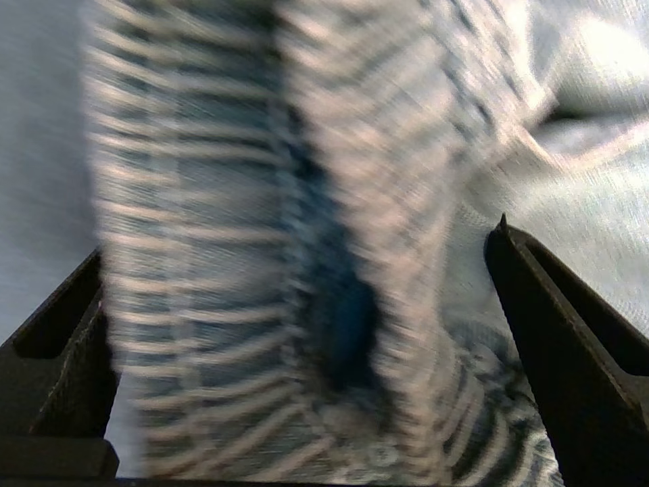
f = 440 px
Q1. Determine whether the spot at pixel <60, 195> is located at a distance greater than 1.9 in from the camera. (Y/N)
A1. Y

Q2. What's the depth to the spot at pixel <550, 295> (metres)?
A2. around 0.095 m

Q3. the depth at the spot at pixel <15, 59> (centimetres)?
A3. around 9.4 cm

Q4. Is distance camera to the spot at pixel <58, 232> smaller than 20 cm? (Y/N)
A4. Y

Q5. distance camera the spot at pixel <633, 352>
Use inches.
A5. around 3.4 in

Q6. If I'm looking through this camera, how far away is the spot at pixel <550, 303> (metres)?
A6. around 0.095 m

